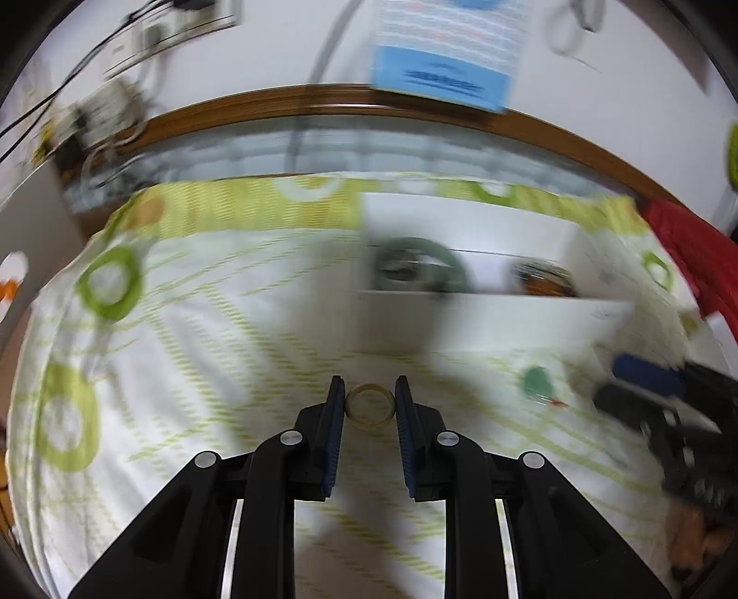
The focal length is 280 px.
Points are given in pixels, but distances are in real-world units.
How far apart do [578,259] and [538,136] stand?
0.20m

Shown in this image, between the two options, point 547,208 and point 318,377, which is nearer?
point 318,377

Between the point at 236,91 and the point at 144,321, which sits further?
the point at 236,91

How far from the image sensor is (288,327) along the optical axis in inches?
6.12

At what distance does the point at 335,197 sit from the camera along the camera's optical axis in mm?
233

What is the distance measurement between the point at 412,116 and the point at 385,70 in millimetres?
75

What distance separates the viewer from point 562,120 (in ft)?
0.86

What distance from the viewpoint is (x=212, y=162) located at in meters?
0.33

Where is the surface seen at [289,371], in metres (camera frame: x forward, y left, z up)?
(0.139, 0.042, -0.030)

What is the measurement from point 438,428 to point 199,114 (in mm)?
400

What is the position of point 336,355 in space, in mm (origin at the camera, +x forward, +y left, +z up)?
(147, 19, -22)

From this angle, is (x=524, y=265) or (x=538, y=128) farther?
(x=538, y=128)

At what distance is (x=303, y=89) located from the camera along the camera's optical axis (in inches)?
9.37

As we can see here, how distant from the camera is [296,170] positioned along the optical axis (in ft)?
1.15

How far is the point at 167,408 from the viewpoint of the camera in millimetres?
116

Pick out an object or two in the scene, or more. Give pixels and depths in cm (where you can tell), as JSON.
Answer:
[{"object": "red cloth", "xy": [692, 258]}, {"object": "pale yellow ring", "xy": [369, 407]}, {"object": "green jade pendant", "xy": [536, 384], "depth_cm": 14.2}]

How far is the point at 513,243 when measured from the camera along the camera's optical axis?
0.21 m

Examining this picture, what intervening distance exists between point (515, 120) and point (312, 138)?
0.26m
